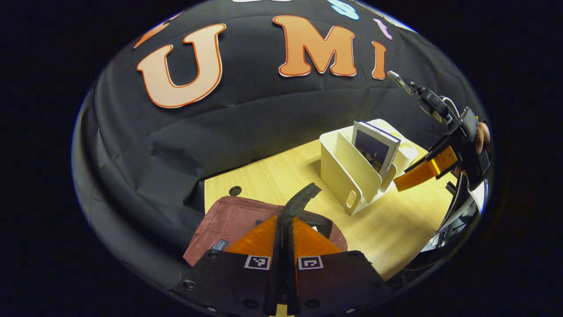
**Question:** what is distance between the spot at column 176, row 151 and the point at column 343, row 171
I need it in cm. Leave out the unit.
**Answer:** 60.1

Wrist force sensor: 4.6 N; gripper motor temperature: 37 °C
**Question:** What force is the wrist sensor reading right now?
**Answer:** 4.6 N

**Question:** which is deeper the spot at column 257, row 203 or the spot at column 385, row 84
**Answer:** spot at column 385, row 84

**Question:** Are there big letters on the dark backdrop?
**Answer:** Yes, there are.

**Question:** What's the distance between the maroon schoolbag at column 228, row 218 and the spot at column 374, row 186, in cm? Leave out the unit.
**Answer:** 43.2

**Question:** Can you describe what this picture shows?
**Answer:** A fisheye view from a gripper shows a light wooden table with a cream-coloured divided holder and a maroon fabric item on it, in front of a black backdrop with large letters, while another gripper reaches in from the right.

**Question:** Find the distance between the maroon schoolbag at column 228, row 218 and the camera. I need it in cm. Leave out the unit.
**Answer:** 32.8

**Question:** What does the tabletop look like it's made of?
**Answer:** It looks like light-coloured wood.

